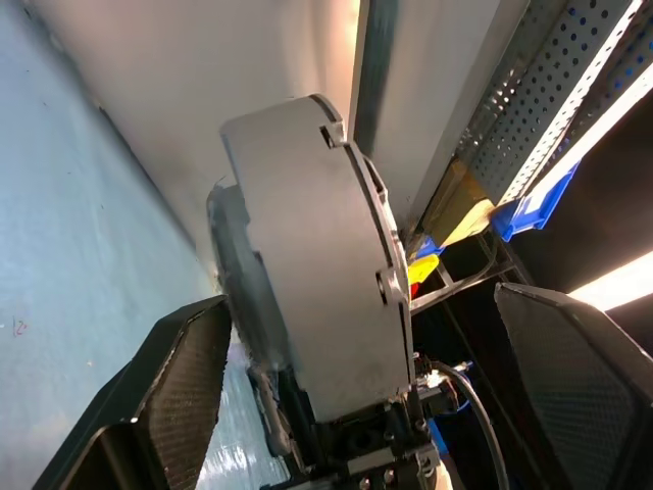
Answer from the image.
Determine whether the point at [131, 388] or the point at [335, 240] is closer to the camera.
the point at [131, 388]
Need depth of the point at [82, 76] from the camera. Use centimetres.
approximately 59.4 cm
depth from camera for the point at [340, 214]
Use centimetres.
approximately 8.7 cm
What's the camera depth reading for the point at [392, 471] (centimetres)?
approximately 14.7 cm
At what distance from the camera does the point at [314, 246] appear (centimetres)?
approximately 8.6 cm
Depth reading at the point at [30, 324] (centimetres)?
approximately 23.7 cm
